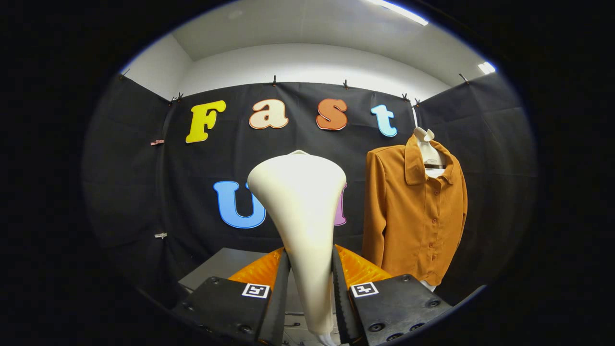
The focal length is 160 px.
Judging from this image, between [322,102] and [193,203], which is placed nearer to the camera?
[193,203]

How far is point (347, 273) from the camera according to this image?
86 millimetres

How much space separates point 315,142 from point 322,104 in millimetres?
342

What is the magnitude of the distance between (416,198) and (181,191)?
124.6 centimetres

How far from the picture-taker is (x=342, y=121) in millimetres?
1003

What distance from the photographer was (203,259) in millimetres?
799

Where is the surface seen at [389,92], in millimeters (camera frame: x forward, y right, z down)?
(1119, 737, -938)

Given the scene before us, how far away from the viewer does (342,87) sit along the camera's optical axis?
40.26 inches

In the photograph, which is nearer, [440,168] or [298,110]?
[440,168]

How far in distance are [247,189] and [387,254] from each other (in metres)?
0.803

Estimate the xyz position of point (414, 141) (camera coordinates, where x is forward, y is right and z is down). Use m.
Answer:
(0.399, 0.324, -0.137)

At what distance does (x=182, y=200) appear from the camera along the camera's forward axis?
31.16 inches

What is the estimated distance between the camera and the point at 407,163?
15.27 inches

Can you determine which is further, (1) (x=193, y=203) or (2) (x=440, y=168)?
(1) (x=193, y=203)

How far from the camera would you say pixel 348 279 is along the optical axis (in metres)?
0.079

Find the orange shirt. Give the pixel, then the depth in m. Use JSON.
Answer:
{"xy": [413, 216], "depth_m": 0.371}

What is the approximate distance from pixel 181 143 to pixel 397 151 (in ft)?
4.058

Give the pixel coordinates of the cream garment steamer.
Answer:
[300, 206]

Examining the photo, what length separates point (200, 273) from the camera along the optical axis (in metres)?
0.310
